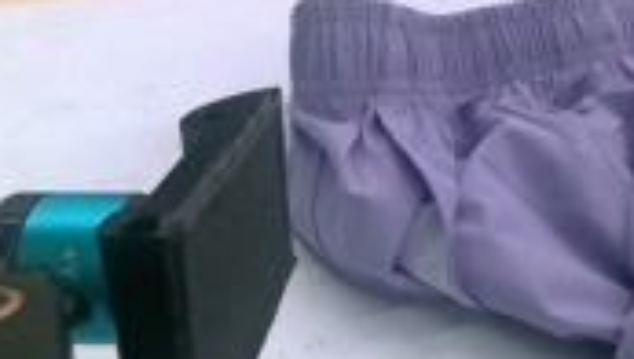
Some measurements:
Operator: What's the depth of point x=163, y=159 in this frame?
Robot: It's 12.0 inches away.
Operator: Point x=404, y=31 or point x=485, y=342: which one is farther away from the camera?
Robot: I think point x=404, y=31.
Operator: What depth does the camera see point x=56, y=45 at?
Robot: Looks like 14.2 inches.
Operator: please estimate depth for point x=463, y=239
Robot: I'd estimate 9.4 inches.
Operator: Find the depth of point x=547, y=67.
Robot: 13.1 inches, roughly.
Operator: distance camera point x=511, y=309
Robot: 9.2 inches.
